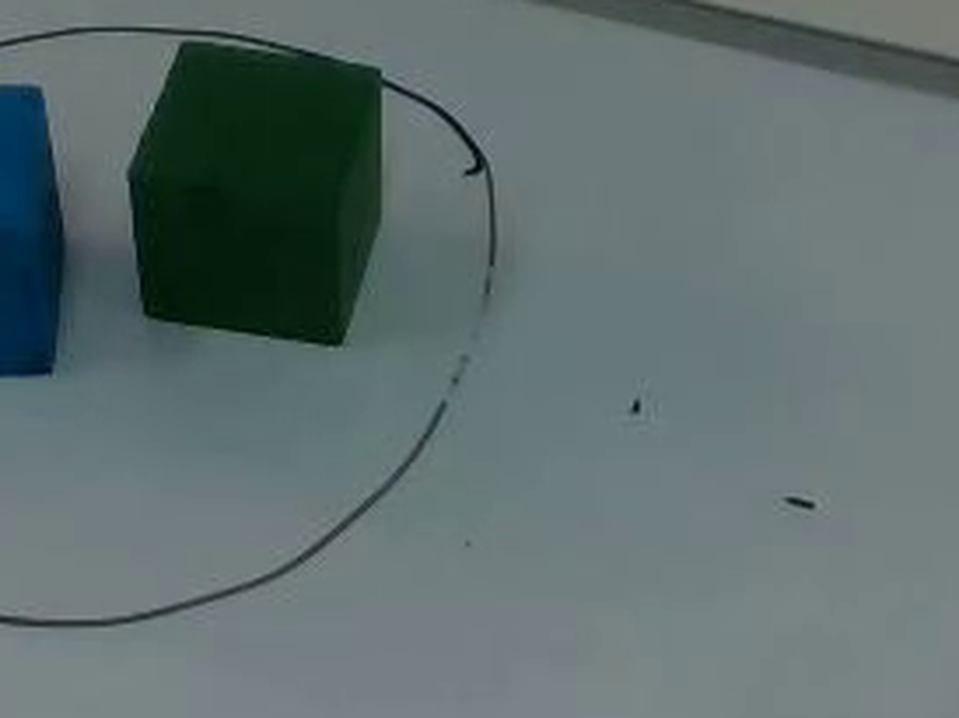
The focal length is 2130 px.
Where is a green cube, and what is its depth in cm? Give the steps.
Location: (257, 176)
Edges: (237, 328), (273, 54)
Span in the image = sqrt((273 - 237)^2 + (328 - 54)^2) = 276 px
Physical span: about 6.5 cm
Distance = focal length * physical span / span in the image = 2130 * 6.5 / 276 = 50.2 cm
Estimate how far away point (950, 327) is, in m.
0.51
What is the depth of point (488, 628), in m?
0.46
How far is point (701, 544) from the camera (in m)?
0.47
